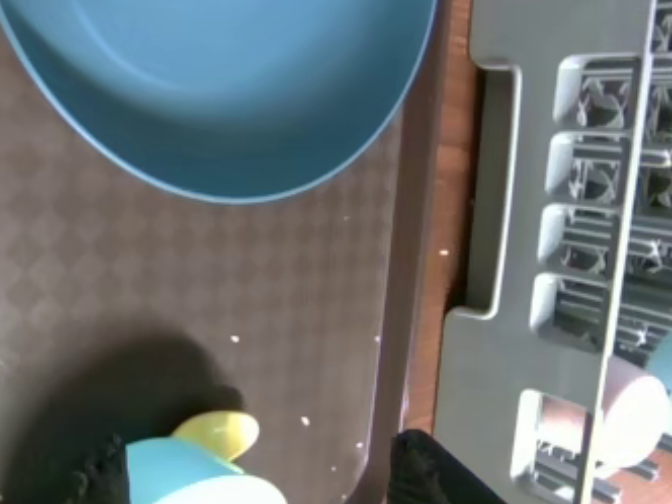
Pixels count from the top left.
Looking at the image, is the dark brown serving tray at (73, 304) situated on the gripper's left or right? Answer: left
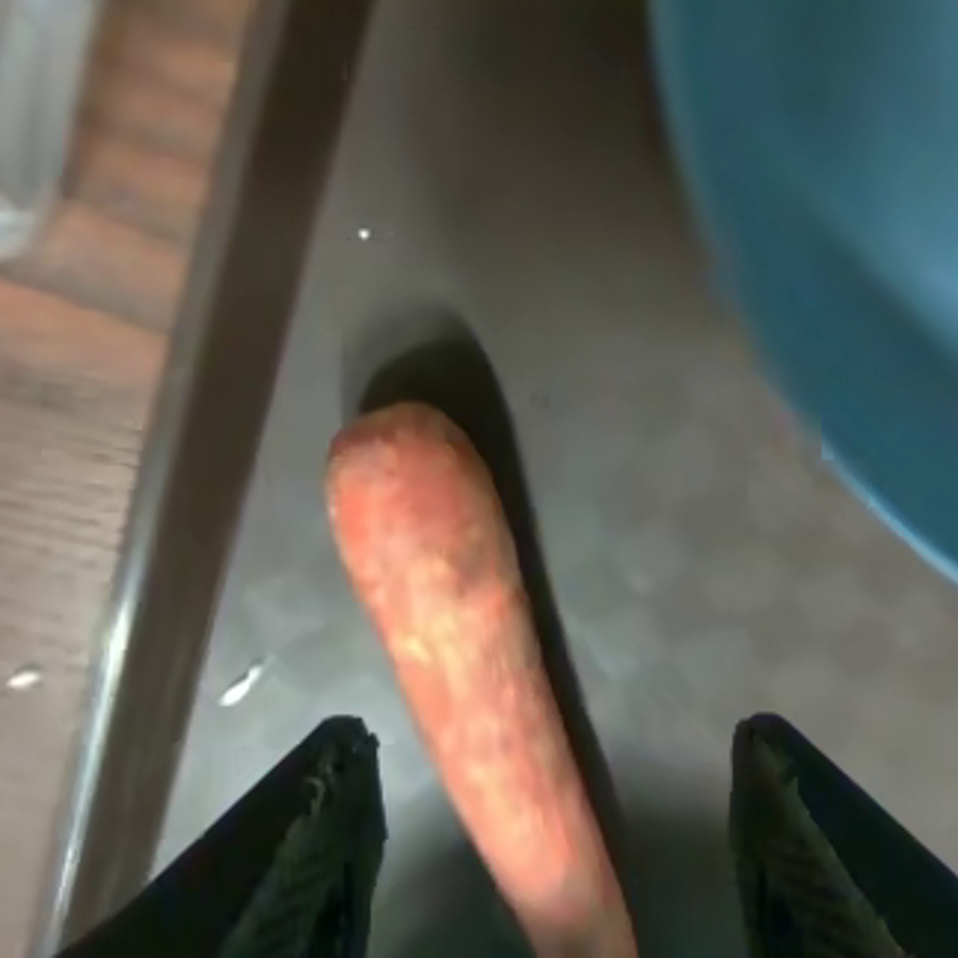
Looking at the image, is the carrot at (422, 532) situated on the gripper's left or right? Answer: left
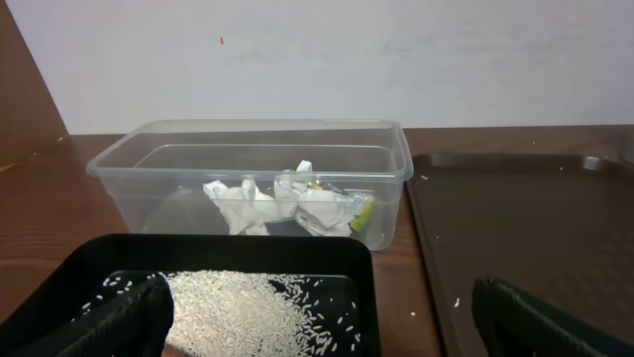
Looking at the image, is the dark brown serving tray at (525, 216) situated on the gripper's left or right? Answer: right
